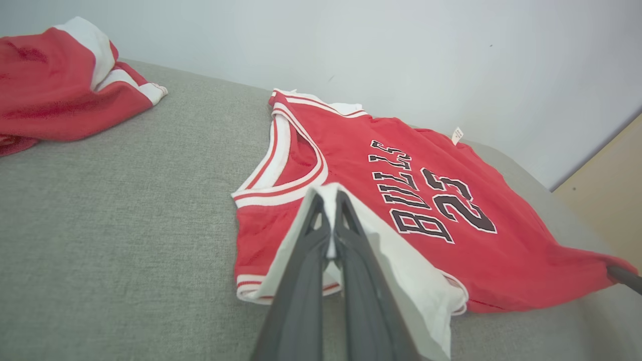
Tell me whether the spot at pixel column 575, row 266 is closer to the camera than the spot at pixel column 497, row 333.
Answer: Nope.
The spot at pixel column 60, row 338 and the spot at pixel column 531, row 128: which is further from the camera?
Answer: spot at pixel column 531, row 128
Answer this for the image: the spot at pixel column 92, row 336 closer to the camera than the spot at pixel column 523, row 57?
Answer: Yep.
i need the depth for the spot at pixel column 218, row 233
Measure in cm.
Answer: 17.7
